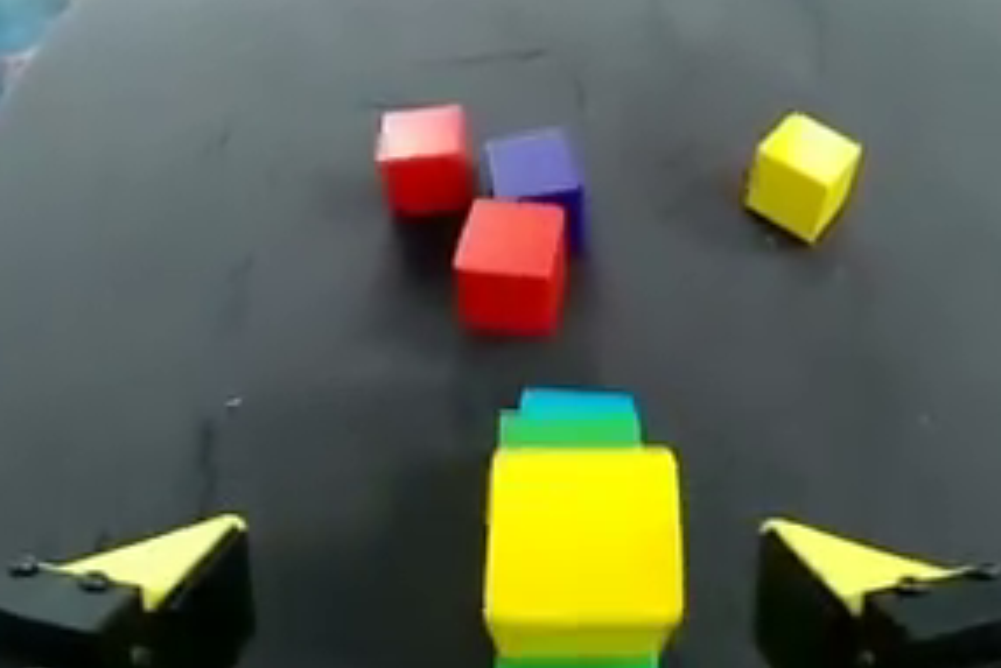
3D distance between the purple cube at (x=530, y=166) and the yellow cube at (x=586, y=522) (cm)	15.9
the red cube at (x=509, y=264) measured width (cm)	3.3
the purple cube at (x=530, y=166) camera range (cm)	25.1
